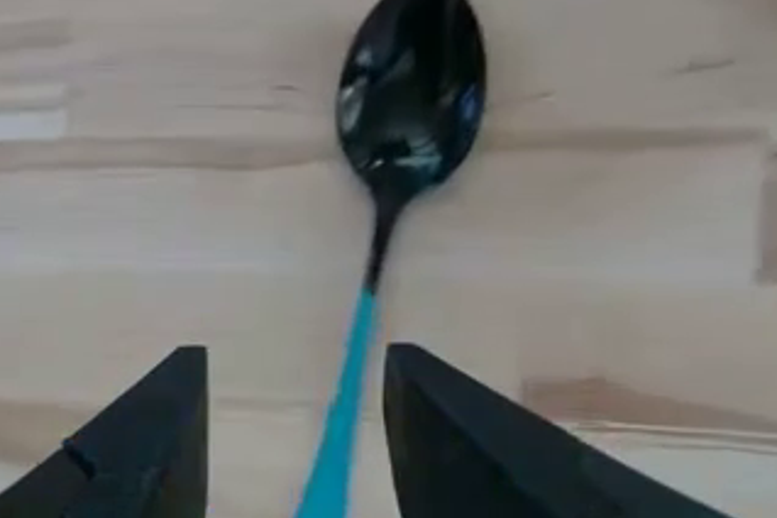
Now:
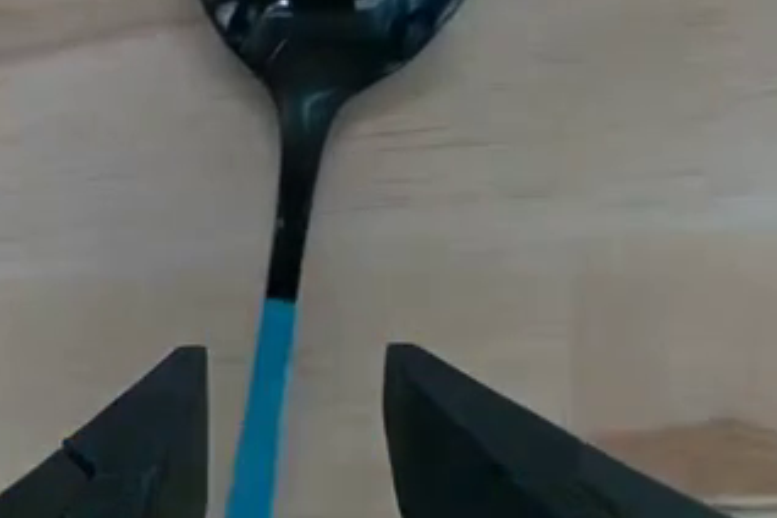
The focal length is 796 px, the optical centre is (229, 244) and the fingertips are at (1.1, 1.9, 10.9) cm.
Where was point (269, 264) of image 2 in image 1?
[364, 275]
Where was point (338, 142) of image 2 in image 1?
[404, 219]
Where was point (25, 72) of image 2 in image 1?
[256, 175]
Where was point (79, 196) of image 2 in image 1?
[275, 235]
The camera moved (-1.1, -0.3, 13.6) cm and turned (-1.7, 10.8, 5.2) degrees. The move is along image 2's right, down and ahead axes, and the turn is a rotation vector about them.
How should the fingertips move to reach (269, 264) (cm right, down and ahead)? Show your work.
Match in image 1: (364, 275)
Lens distortion: small
Corrected for the turn = (364, 275) rotated by (1.7, -10.8, -5.2) degrees = (214, 246)
Shift in x = 214 − 269 = -55 px
Pixels from centre = 214 − 229 = -15 px
Depth = (focal length × move right − pixels from centre × move ahead) / shift = (796 × (-1.1) − (-15) × 13.6) / (-55) = (-875.6 − (-204)) / (-55) = -671.6 / (-55) = 12.2 cm
Right of the camera = (x − centre x) × depth / focal length = (269 − 229) × 12.2 / 796 = 0.6 cm
Down from the camera = (y − centre y) × depth / focal length = (264 − 244) × 12.2 / 796 = 0.3 cm
From the fingertips = (right, down, depth) − fingertips = (0.6, 0.3, 12.2) − (1.1, 1.9, 10.9) = (-0.5, -1.6, 1.3) cm
Between the fingers? no
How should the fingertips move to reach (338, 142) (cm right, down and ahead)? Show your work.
Match in image 1: (404, 219)
Lens distortion: small
Corrected for the turn = (404, 219) rotated by (1.7, -10.8, -5.2) degrees = (248, 187)
Shift in x = 248 − 338 = -90 px
Pixels from centre = 248 − 229 = 19 px
Depth = (focal length × move right − pixels from centre × move ahead) / shift = (796 × (-1.1) − 19 × 13.6) / (-90) = (-875.6 − 258.4) / (-90) = -1134 / (-90) = 12.6 cm
Right of the camera = (x − centre x) × depth / focal length = (338 − 229) × 12.6 / 796 = 1.7 cm
Down from the camera = (y − centre y) × depth / focal length = (142 − 244) × 12.6 / 796 = -1.6 cm
From the fingertips = (right, down, depth) − fingertips = (1.7, -1.6, 12.6) − (1.1, 1.9, 10.9) = (0.6, -3.5, 1.7) cm
Between the fingers? no
